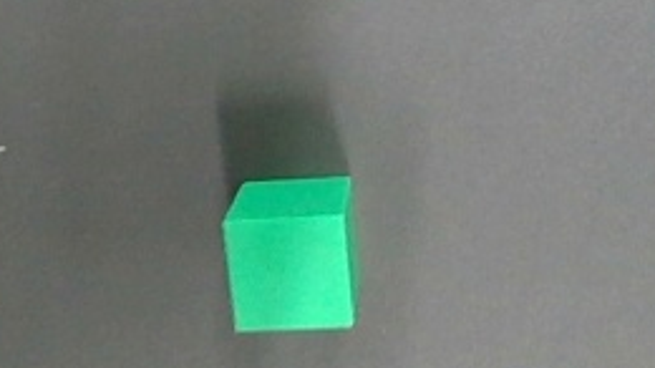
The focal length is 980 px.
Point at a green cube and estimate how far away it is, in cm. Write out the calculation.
Location: (288, 228)
Edges: (288, 181), (293, 329)
Apparent size = sqrt((293 - 288)^2 + (329 - 181)^2) = 148 px
True size ≈ 4.5 cm
Distance = focal length * true size / apparent size = 980 * 4.5 / 148 = 29.8 cm
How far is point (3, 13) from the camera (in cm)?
31.2
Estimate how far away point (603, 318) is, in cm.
31.0
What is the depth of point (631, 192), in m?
0.300
